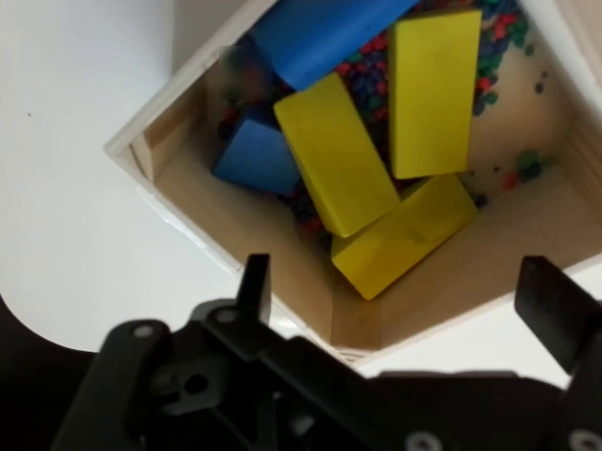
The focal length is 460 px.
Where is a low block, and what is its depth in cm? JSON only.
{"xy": [406, 240], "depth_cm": 22.5}
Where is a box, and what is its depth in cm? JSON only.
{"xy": [559, 218], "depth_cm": 18.3}
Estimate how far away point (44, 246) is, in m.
0.272
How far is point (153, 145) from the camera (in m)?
0.156
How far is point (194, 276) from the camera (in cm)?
27.3
